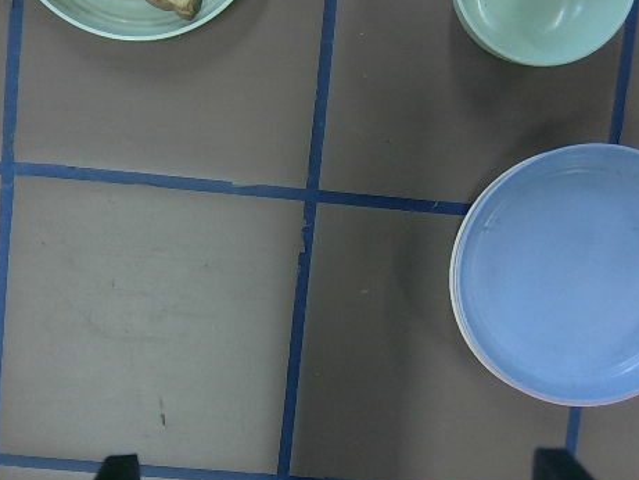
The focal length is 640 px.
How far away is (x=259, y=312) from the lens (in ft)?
1.711

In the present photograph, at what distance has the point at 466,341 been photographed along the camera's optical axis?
0.509m

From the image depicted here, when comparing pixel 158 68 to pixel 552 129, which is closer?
pixel 158 68

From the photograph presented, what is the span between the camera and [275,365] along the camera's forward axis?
0.527 metres

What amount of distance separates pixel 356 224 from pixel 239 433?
0.649 feet

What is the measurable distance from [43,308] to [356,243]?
258 millimetres

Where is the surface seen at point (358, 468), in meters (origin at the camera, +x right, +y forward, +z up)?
(0.032, 0.541, -0.191)

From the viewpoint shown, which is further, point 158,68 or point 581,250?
point 581,250

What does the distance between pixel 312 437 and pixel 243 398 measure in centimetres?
6.7

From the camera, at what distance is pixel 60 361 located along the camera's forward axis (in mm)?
510

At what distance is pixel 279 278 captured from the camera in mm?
521

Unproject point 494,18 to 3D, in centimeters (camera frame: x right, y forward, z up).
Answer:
(13.6, 51.1, 17.3)

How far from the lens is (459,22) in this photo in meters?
0.516

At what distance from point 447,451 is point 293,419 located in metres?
0.132

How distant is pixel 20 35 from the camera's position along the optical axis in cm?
48.5

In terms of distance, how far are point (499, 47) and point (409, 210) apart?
5.47 inches

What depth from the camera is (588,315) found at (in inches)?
21.20

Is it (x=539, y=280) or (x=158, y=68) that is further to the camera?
(x=539, y=280)

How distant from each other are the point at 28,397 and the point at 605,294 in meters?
0.477

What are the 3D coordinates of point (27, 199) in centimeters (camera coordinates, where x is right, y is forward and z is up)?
(-23.1, 49.7, 3.2)

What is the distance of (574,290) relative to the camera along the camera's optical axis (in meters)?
0.536
